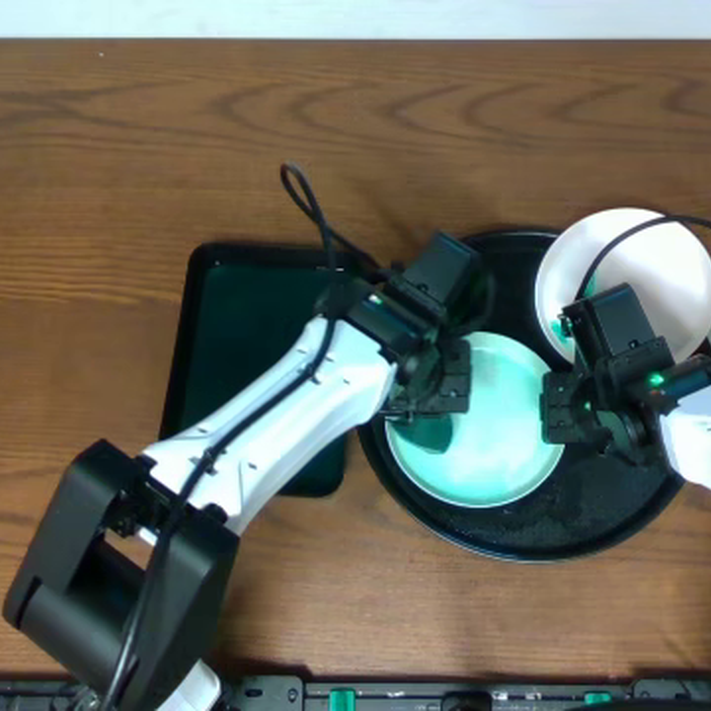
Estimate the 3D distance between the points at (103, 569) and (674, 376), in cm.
40.8
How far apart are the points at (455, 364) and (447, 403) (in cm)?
3.5
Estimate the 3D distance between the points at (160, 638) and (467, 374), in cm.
39.0
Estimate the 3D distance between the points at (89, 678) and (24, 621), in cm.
4.6
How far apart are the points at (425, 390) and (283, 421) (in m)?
0.236
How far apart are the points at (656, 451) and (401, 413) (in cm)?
22.3
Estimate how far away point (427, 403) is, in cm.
76.6
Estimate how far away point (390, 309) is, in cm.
60.7
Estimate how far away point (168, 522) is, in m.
0.464
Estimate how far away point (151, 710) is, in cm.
46.9
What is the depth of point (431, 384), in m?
0.730
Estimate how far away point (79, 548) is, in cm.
44.5
